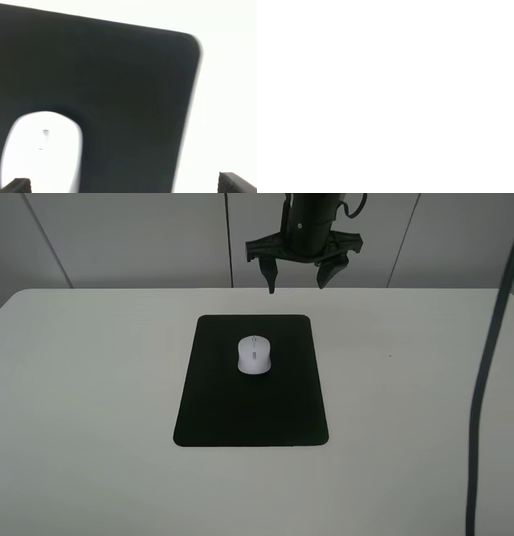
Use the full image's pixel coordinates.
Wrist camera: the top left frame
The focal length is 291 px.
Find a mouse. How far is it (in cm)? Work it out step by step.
Location: (40, 163)
Opposite edges: (0, 166), (79, 174)
Apparent size = √((79 - 0)² + (174 - 166)²) = 79 px
Actual size ≈ 7.3 cm
Depth = focal length · actual size / apparent size = 291 · 7.3 / 79 = 26.9 cm
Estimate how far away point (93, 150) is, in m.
0.27
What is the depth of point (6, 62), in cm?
26.5
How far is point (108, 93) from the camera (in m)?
0.27
